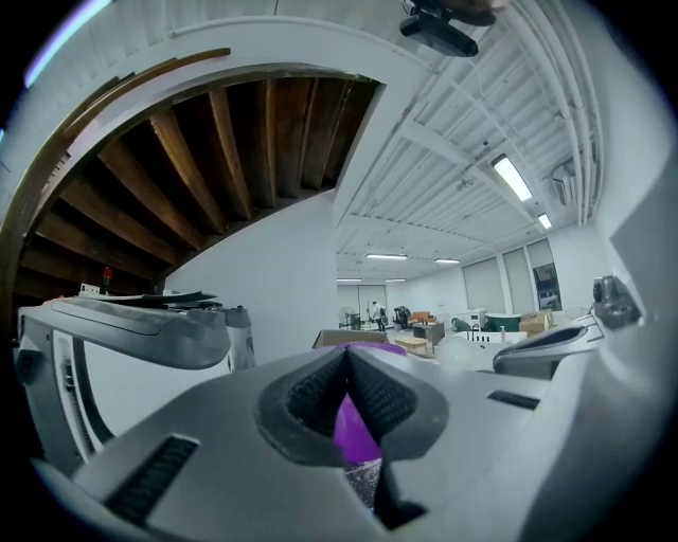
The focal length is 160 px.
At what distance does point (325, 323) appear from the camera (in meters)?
1.585

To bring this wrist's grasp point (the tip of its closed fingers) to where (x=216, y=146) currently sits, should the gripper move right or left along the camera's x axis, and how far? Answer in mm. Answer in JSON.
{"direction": "left", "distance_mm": 700}

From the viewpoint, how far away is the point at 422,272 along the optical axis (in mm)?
5125

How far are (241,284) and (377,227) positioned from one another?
248.2 centimetres

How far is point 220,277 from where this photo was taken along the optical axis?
1242 mm

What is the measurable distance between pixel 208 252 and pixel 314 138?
1.371 meters

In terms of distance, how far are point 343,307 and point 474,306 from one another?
450.9 centimetres

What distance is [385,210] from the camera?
2.505 meters

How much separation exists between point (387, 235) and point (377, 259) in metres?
1.073

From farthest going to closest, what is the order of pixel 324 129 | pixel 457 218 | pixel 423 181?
pixel 457 218 → pixel 423 181 → pixel 324 129

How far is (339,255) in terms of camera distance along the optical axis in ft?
13.503

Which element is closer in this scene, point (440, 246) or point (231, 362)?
point (231, 362)

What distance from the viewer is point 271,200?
4.528ft

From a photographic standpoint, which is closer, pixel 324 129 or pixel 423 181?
pixel 324 129

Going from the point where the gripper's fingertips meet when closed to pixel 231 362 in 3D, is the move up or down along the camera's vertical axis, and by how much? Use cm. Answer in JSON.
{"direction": "down", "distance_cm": 25.4}

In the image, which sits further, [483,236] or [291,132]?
[483,236]

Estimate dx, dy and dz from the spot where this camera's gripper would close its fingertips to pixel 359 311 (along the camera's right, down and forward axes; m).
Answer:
(0.571, 1.408, 5.276)

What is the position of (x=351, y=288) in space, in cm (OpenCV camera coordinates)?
(28.9, 66.1, 550.2)

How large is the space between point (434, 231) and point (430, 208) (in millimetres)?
891

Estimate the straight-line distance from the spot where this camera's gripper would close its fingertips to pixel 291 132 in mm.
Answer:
1311

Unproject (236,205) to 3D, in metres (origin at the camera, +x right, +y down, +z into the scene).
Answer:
(-0.898, -0.540, 1.157)

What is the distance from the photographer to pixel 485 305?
4130 mm

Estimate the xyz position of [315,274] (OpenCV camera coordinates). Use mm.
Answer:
(-284, 54, 1624)

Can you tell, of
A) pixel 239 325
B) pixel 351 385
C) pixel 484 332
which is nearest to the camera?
pixel 351 385

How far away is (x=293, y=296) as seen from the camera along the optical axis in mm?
1492

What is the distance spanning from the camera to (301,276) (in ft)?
5.106

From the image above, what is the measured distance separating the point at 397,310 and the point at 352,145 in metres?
5.232
